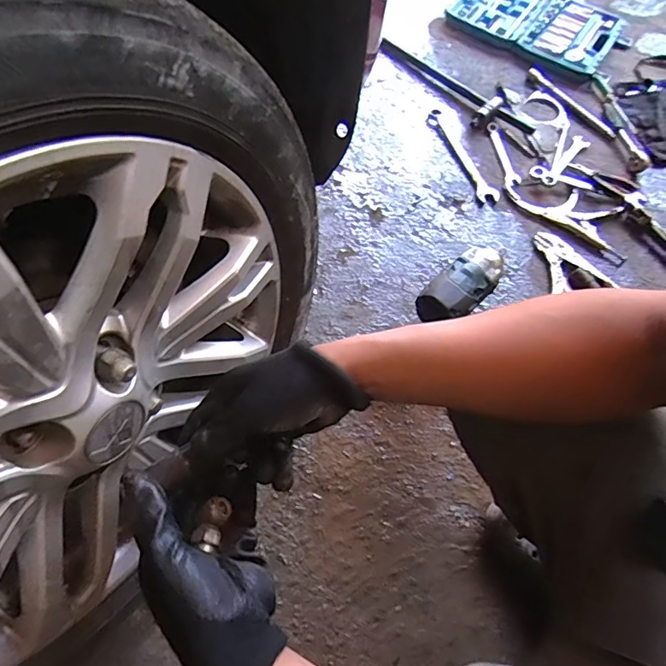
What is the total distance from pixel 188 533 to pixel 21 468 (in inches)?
4.90

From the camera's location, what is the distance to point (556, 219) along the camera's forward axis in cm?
94.2

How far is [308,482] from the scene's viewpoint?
0.69m

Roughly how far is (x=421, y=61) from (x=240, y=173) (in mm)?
985

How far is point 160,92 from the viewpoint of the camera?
0.24 meters

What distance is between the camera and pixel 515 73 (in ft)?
3.63

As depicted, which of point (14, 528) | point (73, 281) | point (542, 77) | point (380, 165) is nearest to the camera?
point (73, 281)

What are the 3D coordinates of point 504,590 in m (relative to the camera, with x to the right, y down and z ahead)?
(0.229, 0.346, 0.657)

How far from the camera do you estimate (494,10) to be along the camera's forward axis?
1199 millimetres

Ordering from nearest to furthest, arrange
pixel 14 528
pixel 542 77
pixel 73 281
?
pixel 73 281, pixel 14 528, pixel 542 77

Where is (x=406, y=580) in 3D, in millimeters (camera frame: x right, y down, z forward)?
(98, 335, 656)

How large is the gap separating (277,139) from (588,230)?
0.78 metres

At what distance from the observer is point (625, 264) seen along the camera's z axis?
2.993ft

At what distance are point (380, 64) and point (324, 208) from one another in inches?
16.47

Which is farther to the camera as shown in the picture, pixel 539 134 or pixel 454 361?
pixel 539 134

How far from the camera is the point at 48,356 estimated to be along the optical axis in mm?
278

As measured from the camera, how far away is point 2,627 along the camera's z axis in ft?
1.17

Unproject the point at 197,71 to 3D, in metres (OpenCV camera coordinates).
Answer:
(-0.074, -0.143, 0.255)

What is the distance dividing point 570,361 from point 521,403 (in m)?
0.04

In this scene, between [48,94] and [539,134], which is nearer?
[48,94]

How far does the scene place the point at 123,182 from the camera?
26.1cm

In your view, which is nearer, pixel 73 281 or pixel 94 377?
pixel 73 281

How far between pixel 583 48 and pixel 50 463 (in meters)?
1.34
